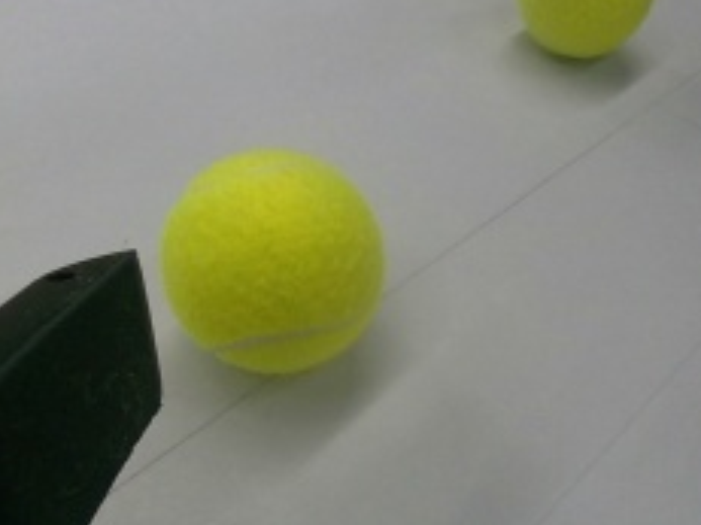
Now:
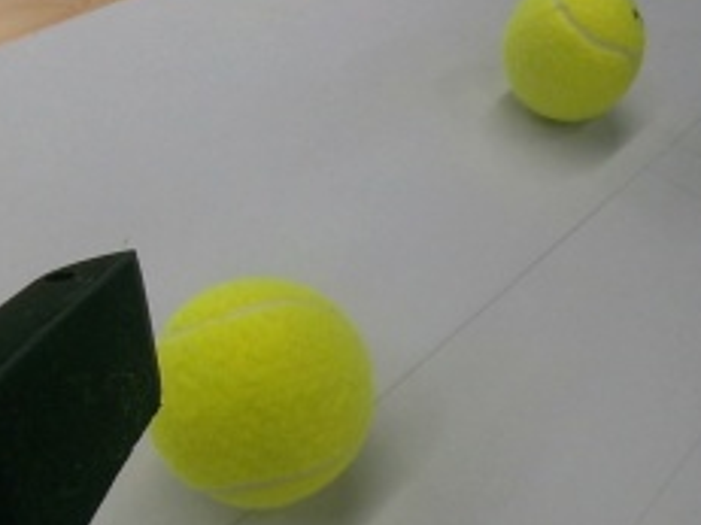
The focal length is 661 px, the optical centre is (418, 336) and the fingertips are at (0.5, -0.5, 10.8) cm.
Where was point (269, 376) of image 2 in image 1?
[285, 224]
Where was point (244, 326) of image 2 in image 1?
[262, 178]
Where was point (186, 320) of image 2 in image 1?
[206, 178]
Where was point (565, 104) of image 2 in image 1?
[578, 37]
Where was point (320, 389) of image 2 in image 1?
[334, 244]
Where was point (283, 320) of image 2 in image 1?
[300, 177]
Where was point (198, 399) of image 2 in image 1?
[216, 245]
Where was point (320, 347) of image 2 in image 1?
[335, 207]
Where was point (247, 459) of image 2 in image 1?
[261, 307]
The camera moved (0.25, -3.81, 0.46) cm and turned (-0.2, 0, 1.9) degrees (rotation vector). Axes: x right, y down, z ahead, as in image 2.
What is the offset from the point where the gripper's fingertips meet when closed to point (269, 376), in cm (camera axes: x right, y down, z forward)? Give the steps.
Same point in image 1: (285, 224)
Lens distortion: small
Corrected for the turn = (285, 224) rotated by (0.2, 0, -1.9) degrees = (281, 226)
Parallax in y = 226 − 376 = -150 px
Pixels from centre = 226 − 336 = -110 px
Depth = (focal length × move down − pixels from centre × move ahead) / parallax = (661 × (-3.81) − (-110) × 0.46) / (-150) = (-2518.41 − (-50.6)) / (-150) = -2467.81 / (-150) = 16.5 cm
Right of the camera = (x − centre x) × depth / focal length = (269 − 418) × 16.5 / 661 = -3.7 cm
Down from the camera = (y − centre y) × depth / focal length = (376 − 336) × 16.5 / 661 = 1.0 cm
From the fingertips = (right, down, depth) − fingertips = (-3.7, 1.0, 16.5) − (0.5, -0.5, 10.8) = (-4.2, 1.5, 5.7) cm
Would the fingertips close on that exact spot? no
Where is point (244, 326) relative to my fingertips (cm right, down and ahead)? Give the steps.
Same point in image 1: (262, 178)
Lens distortion: small
Corrected for the turn = (262, 178) rotated by (0.2, 0, -1.9) degrees = (257, 181)
Parallax in y = 181 − 326 = -145 px
Pixels from centre = 181 − 336 = -155 px
Depth = (focal length × move down − pixels from centre × move ahead) / parallax = (661 × (-3.81) − (-155) × 0.46) / (-145) = (-2518.41 − (-71.3)) / (-145) = -2447.11 / (-145) = 16.9 cm
Right of the camera = (x − centre x) × depth / focal length = (244 − 418) × 16.9 / 661 = -4.4 cm
Down from the camera = (y − centre y) × depth / focal length = (326 − 336) × 16.9 / 661 = -0.3 cm
From the fingertips = (right, down, depth) − fingertips = (-4.4, -0.3, 16.9) − (0.5, -0.5, 10.8) = (-4.9, 0.2, 6.1) cm
Would the fingertips close on that exact spot? no
